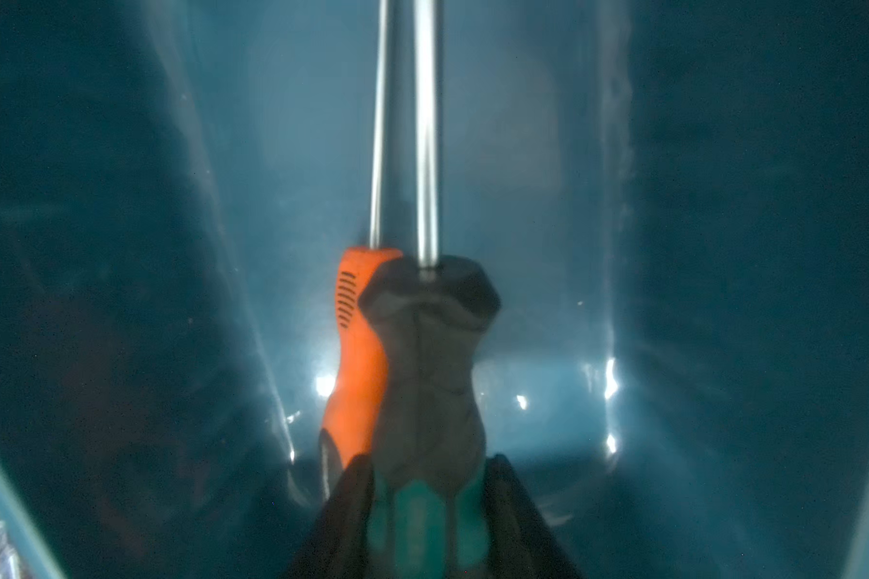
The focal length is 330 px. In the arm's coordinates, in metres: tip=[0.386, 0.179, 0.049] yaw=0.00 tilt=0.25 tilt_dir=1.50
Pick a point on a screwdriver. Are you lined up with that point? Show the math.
Screwdriver: at (355, 399)
Where the gripper would land: (428, 471)
Offset right in the picture ≈ -0.023 m
Offset up in the picture ≈ 0.015 m
Picture right, in the arm's axes = (cos(yaw), sin(yaw)) = (cos(0.00), sin(0.00)) = (1.000, 0.000)
Picture up, in the arm's axes = (-sin(yaw), cos(yaw)) = (0.000, 1.000)
Move = offset right * picture right + offset up * picture up = -0.023 * (1.000, 0.000) + 0.015 * (0.000, 1.000) = (-0.023, 0.015) m
New position = tip + move = (0.386, 0.179) + (-0.023, 0.015) = (0.363, 0.194) m
Distance to move = sqrt((-0.023)^2 + 0.015^2) = 0.027 m
Lined up (within 0.02 m)? 0.027 >= 0.02, so no
